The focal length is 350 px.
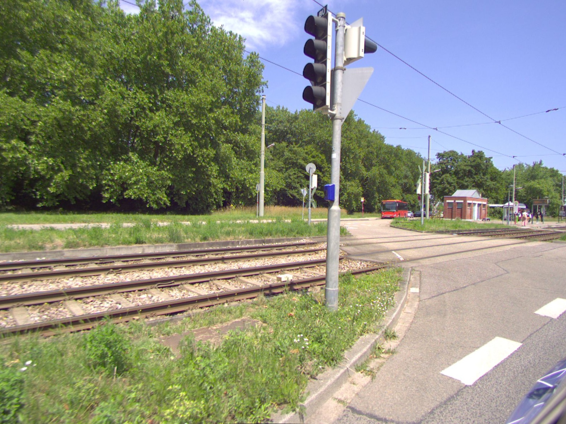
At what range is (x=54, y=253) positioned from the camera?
8.31m

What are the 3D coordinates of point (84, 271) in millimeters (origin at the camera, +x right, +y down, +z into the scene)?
(-3913, 1133, 6740)

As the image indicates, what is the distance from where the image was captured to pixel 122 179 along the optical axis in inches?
1080

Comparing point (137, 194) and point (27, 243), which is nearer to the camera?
point (27, 243)

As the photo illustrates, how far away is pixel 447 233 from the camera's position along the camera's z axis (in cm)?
2123

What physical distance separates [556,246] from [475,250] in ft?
18.6

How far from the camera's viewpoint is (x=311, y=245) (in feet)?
43.5

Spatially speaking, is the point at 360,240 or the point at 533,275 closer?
the point at 533,275

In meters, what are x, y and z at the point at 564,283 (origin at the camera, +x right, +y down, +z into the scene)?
(5.67, 1.40, 7.39)

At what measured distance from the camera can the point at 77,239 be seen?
33.2ft

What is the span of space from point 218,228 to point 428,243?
874 centimetres

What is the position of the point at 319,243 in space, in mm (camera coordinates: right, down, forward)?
(1380, 1182, 13545)

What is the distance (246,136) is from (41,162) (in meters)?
22.9

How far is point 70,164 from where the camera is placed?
24558mm

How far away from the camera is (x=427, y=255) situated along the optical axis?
10.6 m

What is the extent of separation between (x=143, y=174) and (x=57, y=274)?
25246mm

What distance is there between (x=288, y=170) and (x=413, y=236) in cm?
4036

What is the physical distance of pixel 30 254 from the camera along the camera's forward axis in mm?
7968

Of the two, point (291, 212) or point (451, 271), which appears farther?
point (291, 212)

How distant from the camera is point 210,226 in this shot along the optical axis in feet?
49.7

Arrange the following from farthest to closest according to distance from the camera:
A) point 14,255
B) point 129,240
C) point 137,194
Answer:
point 137,194, point 129,240, point 14,255

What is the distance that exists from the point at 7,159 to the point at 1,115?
2.62 meters

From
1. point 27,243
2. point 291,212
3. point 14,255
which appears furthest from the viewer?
point 291,212
